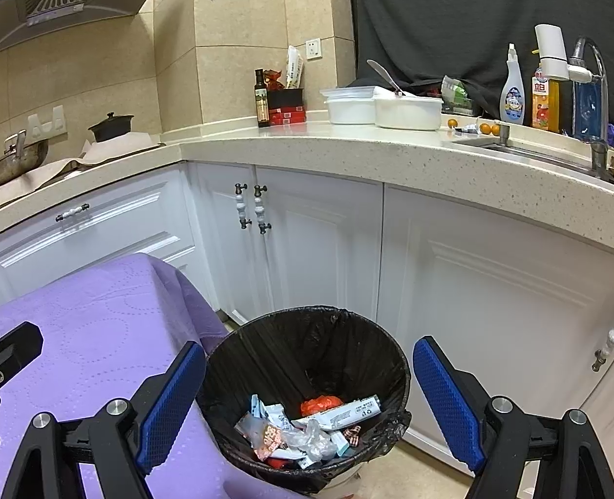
[request] How much depth separates pixel (463,291) from pixel (328,123) in inches? Round it.
[reply] 21 inches
[request] Has pixel (364,125) got more than 70 inches of space between it and the camera? Reply YES or NO.
[reply] NO
[request] Could you estimate how far pixel (325,144) is from the camera in inches? Round it.
[reply] 18 inches
[request] Relative to the camera, is pixel (402,326) farther off than pixel (188,446)? Reply YES or NO.
[reply] YES
[request] How far does the camera sit from pixel (202,421) in inches? Round it.
[reply] 9 inches
[request] How far is pixel (328,123) from pixel (202,421) in inches? Round it.
[reply] 36 inches
[request] If you measured straight from pixel (463,291) to pixel (364,125) with a ruler, what would you get in inches? Round it.
[reply] 22 inches
